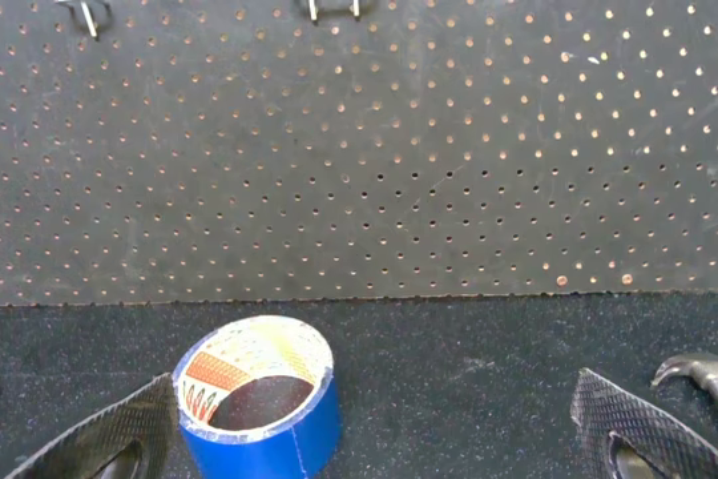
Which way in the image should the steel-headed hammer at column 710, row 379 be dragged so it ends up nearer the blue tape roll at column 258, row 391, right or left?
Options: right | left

left

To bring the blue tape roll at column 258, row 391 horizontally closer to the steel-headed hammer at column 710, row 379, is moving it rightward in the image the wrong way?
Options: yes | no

no

